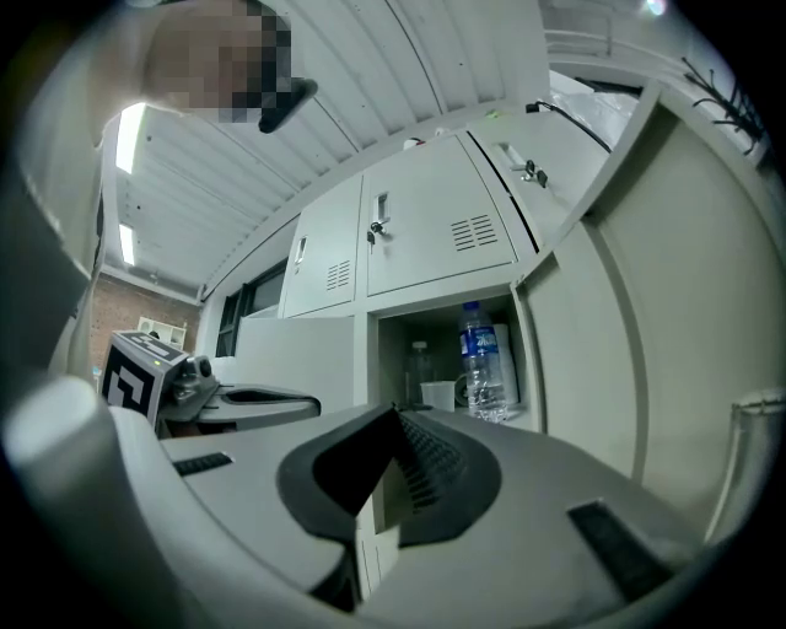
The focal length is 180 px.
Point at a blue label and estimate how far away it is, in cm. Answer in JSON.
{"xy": [479, 342], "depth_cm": 30.1}
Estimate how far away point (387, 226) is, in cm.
37.5
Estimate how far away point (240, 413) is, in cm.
11.0
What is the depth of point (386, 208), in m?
0.393
